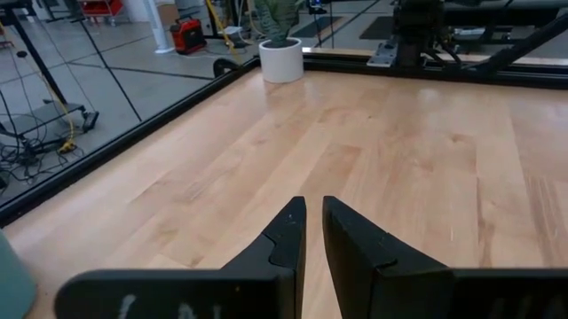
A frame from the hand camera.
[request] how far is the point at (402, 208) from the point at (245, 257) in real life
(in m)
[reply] 0.286 metres.
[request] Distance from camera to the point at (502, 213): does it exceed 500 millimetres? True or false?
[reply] False.
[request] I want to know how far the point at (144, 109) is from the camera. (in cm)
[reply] 275.5 centimetres.
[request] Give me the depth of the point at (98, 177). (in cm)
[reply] 41.5 centimetres.
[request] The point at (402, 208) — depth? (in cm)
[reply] 31.3 centimetres.
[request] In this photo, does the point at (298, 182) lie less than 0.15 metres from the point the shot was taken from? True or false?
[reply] False.
